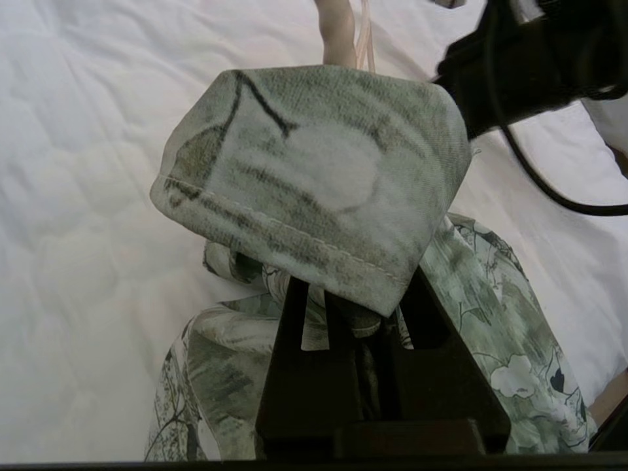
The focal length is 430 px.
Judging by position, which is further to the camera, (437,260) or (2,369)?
(437,260)

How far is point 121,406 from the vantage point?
0.293 m

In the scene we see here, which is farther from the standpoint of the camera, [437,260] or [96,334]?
[437,260]

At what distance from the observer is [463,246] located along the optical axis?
380mm

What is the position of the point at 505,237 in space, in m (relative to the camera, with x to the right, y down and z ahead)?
(0.203, 0.002, 0.451)

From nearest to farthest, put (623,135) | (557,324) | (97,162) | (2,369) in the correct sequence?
(2,369)
(97,162)
(557,324)
(623,135)

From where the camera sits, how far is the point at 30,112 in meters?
0.354

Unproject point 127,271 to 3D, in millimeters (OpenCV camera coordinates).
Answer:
(-147, 29, 326)

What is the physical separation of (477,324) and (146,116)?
36.2cm

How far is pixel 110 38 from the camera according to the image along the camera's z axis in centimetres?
40.4

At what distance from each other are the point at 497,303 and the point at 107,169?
369 mm

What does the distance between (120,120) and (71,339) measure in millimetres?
199

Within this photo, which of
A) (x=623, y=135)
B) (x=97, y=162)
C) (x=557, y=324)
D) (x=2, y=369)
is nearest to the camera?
(x=2, y=369)

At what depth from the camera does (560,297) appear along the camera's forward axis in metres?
0.450

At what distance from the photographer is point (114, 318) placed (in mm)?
311

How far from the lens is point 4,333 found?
11.57 inches

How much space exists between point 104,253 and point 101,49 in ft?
0.678

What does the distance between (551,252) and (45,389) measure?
19.12 inches

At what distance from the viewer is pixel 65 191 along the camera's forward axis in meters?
0.343

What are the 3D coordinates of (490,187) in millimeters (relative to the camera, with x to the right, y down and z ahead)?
(192, -52, 462)

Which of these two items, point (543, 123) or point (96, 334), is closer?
point (96, 334)

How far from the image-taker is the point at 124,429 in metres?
0.291

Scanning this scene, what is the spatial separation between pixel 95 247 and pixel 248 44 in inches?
10.23
